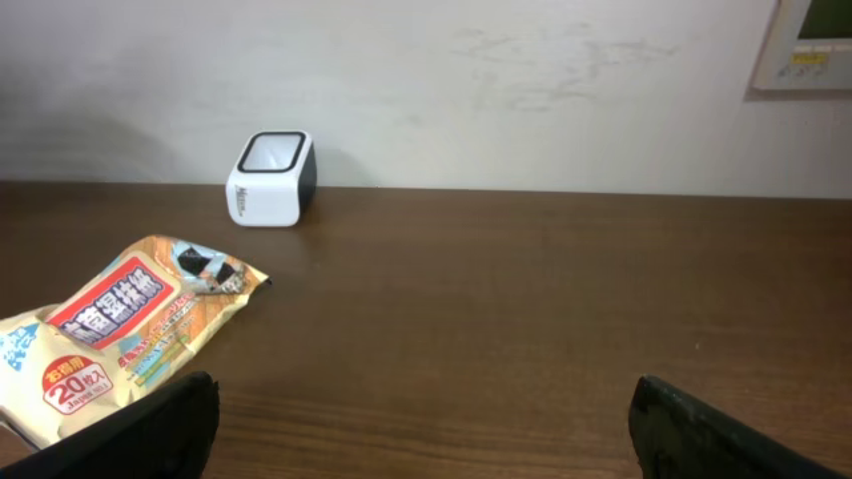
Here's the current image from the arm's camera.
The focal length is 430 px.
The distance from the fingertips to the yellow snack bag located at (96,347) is 310 mm.
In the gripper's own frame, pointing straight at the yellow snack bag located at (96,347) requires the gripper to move down.
